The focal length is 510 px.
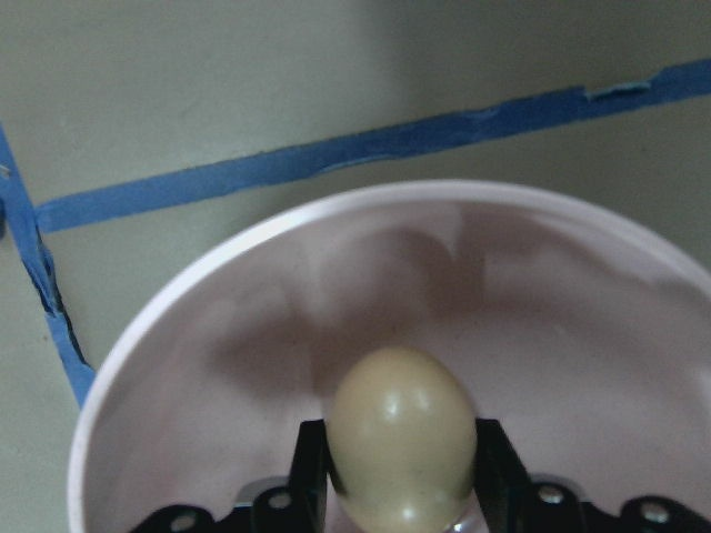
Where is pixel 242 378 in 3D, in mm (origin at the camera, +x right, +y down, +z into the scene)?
(-35, 33, 152)

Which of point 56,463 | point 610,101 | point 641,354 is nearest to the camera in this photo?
point 641,354

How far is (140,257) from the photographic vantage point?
0.163m

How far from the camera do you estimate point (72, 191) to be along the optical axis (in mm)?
158

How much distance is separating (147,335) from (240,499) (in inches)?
1.88

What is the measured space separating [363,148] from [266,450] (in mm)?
99

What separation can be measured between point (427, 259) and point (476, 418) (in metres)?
0.050

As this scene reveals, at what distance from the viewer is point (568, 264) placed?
0.413 feet

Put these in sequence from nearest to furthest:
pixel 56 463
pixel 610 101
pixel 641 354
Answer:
pixel 641 354 → pixel 610 101 → pixel 56 463

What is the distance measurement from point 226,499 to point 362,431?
0.158 feet

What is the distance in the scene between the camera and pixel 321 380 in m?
0.167

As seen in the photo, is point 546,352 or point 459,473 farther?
point 546,352

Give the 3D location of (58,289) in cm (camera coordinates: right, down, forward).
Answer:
(-9.8, 0.8, 16.6)

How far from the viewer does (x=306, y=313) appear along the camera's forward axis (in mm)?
156

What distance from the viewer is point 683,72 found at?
0.149 metres

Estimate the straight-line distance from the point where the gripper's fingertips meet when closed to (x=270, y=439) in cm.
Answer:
4.1

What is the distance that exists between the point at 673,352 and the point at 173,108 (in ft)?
0.485

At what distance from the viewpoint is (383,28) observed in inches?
5.75

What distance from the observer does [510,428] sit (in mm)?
168

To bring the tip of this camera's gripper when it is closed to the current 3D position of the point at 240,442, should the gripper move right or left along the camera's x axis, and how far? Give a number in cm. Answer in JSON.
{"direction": "left", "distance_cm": 4.8}

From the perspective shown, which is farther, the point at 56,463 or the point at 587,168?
the point at 56,463

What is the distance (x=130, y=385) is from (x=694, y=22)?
0.176 m

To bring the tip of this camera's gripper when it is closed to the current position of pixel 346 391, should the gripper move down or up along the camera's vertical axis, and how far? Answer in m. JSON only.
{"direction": "up", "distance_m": 0.022}

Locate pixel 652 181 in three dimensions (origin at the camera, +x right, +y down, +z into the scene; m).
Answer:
(0.090, -0.026, 0.158)

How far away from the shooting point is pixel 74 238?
162mm

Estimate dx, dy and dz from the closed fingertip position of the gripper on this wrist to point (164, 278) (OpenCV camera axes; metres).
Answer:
(-0.075, -0.054, 0.005)

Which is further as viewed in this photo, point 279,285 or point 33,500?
point 33,500
